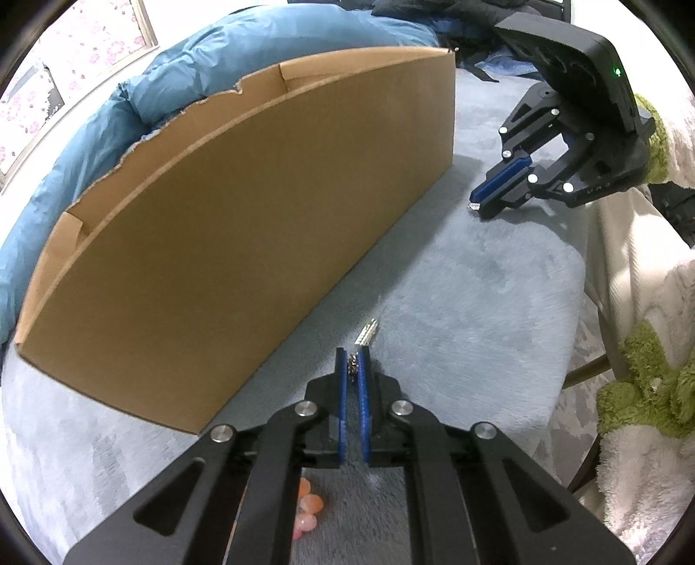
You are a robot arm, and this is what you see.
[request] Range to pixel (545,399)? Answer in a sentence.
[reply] The distance from the camera to pixel (545,399) is 10.1 cm.
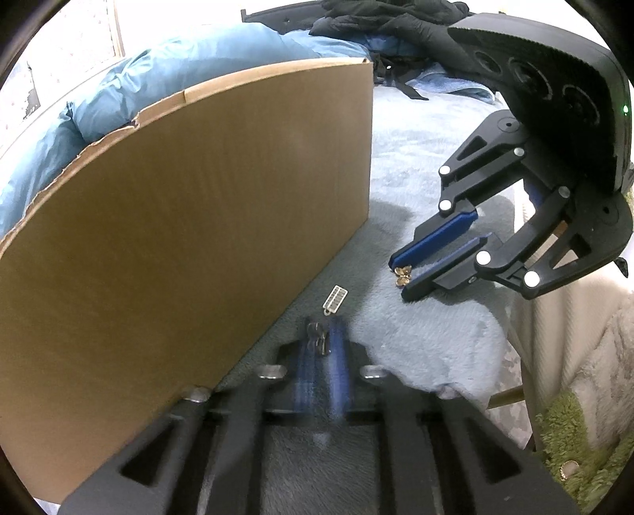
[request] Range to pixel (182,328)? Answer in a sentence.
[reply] The distance from the camera to pixel (182,328) is 7.1 cm.
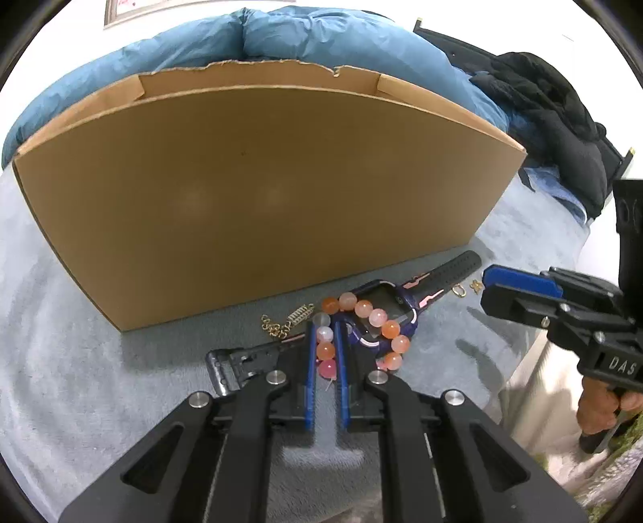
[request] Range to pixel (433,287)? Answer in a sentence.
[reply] The distance from the camera to pixel (433,287) is 16.4 cm.
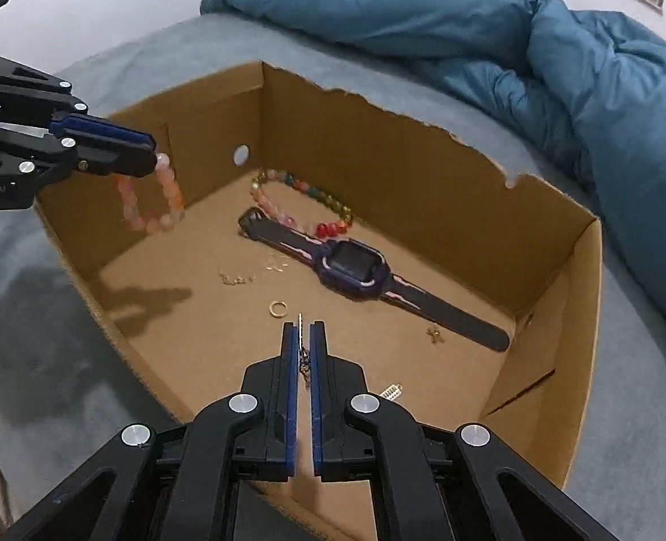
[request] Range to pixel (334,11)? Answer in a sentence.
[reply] The distance from the camera to pixel (334,11) is 52.3 cm.
